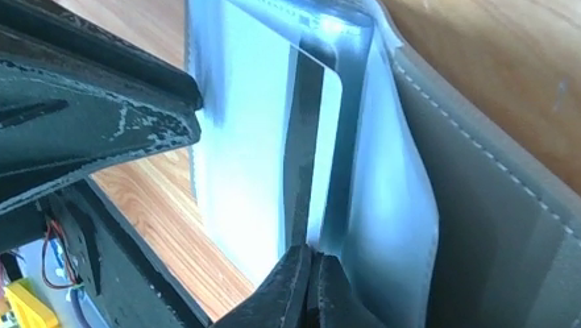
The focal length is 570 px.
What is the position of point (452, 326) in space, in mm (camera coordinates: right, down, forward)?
(37, 37, 124)

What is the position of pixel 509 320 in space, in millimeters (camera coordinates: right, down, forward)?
(45, 32, 111)

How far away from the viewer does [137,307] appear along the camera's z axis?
0.378 metres

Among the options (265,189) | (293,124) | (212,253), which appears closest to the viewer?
(293,124)

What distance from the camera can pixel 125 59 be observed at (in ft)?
0.527

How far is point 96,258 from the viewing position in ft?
1.353

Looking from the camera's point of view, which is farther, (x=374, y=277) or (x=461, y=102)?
(x=374, y=277)

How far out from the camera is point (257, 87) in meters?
0.154

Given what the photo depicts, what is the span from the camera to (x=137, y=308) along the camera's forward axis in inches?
14.93

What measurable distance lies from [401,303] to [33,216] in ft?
1.299

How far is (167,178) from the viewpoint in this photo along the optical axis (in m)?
0.260

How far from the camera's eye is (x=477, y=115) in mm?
109

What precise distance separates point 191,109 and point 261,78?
0.025 metres

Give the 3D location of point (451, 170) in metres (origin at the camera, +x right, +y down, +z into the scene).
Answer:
(0.033, 0.001, 0.115)

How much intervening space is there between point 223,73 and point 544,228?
0.331 ft

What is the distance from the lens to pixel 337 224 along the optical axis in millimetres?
142

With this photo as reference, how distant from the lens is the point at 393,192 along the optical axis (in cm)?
12.3

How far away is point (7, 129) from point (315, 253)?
0.280 feet

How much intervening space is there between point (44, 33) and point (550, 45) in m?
0.124

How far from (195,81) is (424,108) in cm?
8.8

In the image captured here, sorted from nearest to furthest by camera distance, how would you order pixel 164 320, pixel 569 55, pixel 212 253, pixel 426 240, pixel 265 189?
pixel 569 55, pixel 426 240, pixel 265 189, pixel 212 253, pixel 164 320

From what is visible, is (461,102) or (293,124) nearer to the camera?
(461,102)

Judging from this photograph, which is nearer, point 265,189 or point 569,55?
point 569,55
